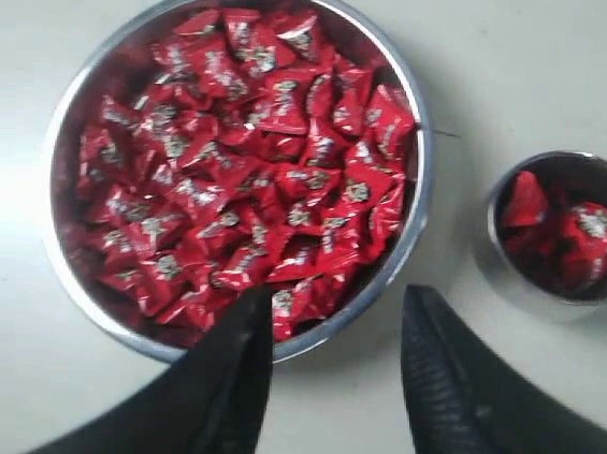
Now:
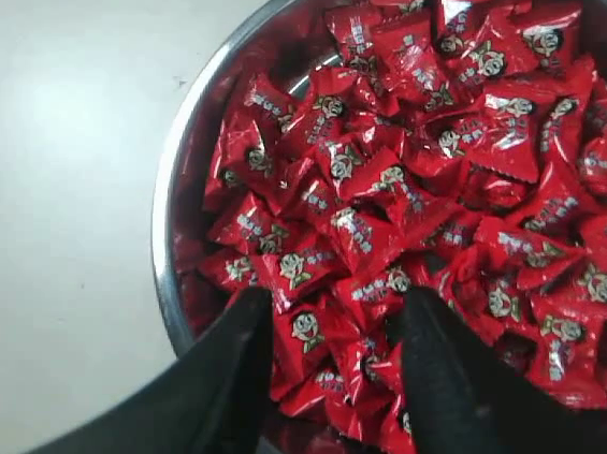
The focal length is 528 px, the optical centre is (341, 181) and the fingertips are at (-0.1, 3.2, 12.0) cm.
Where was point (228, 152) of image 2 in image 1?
[89, 155]
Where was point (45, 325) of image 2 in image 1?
out of view
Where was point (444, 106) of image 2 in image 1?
[241, 96]
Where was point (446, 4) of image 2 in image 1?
[231, 26]
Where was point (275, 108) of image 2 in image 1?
[124, 120]
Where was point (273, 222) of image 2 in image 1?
[134, 200]
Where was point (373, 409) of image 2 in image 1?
[220, 305]
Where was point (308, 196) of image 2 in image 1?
[157, 177]
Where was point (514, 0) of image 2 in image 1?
[277, 16]
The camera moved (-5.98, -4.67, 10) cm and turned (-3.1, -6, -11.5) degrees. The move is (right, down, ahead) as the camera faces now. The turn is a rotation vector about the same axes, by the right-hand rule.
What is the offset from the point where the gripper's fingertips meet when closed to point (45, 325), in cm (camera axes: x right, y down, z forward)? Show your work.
In image 1: out of view, so can't triangulate
Depth by eye ≈ 26.6 cm
Right of the camera ≈ -14.7 cm
Down from the camera ≈ 7.2 cm
From the fingertips = (right, down, depth) - fingertips = (-14.7, 7.2, 26.6) - (-0.1, 3.2, 12.0) = (-14.6, 4.0, 14.6) cm
If I closed now, would that point be between the fingertips? no
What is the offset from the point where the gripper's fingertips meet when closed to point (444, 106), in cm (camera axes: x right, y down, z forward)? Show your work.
In image 1: (241, 96)
Lens distortion: small
Corrected for the turn = (241, 96) rotated by (3.1, 6, 11.5) degrees = (318, 55)
Shift in x = 318 - 444 = -126 px
Pixels from centre = 318 - 341 = -23 px
Depth = (focal length * move right - pixels from centre * move ahead) / shift = (528 * (-5.98) - (-23) * 10) / (-126) = (-3157.44 - (-230)) / (-126) = -2927.44 / (-126) = 23.2 cm
Right of the camera = (x - centre x) * depth / focal length = (444 - 341) * 23.2 / 528 = 4.5 cm
Down from the camera = (y - centre y) * depth / focal length = (106 - 181) * 23.2 / 528 = -3.3 cm
From the fingertips = (right, down, depth) - fingertips = (4.5, -3.3, 23.2) - (-0.1, 3.2, 12.0) = (4.6, -6.5, 11.2) cm
If I closed now, would that point be between the fingertips? no
